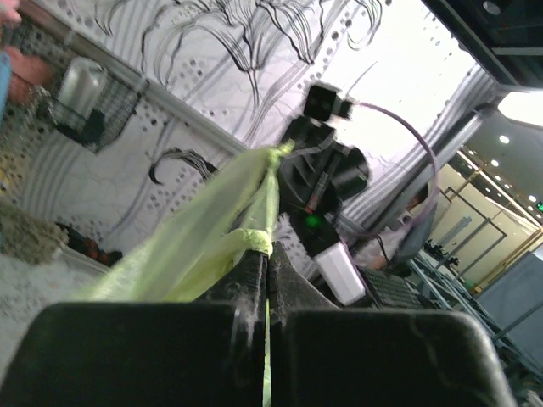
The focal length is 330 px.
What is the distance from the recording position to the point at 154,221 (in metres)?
0.89

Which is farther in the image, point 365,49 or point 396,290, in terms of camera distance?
point 396,290

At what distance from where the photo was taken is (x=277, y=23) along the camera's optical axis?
2.305 feet

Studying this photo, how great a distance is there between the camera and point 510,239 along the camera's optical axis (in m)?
4.56

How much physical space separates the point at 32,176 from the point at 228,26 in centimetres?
60.9

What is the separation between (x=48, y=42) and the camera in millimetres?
677

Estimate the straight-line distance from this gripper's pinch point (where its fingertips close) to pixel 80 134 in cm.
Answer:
63.5

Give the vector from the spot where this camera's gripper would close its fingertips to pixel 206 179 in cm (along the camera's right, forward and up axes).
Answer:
(-16.5, 69.8, 9.2)

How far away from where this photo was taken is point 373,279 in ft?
3.03

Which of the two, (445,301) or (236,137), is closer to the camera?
(236,137)

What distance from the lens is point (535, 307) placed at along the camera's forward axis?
12.843 feet

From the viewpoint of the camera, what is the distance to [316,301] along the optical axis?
0.08 meters

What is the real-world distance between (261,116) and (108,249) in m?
0.57

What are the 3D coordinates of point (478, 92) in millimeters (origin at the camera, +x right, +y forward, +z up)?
(505, 790, 283)

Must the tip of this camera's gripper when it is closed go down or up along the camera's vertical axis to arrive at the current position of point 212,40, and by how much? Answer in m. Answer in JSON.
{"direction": "up", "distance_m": 0.383}

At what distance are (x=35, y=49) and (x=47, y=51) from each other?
0.02 metres

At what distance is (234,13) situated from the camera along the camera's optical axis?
2.263ft

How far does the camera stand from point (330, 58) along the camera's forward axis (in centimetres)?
73.7

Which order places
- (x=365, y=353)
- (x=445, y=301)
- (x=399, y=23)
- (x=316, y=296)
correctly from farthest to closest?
1. (x=445, y=301)
2. (x=399, y=23)
3. (x=316, y=296)
4. (x=365, y=353)

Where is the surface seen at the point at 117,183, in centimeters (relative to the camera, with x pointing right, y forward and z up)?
(-39.5, 83.9, 6.6)

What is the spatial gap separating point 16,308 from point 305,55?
31.08 inches

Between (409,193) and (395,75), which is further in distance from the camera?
(409,193)

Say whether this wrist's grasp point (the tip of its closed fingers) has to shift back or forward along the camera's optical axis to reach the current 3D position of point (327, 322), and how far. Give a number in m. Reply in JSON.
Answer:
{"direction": "back", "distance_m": 0.116}

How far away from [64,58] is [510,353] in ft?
16.29

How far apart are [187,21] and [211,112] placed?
0.634 feet

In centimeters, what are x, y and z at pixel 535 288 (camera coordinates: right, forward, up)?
(328.4, 402.7, -98.9)

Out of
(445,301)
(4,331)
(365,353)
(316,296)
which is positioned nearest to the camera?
(365,353)
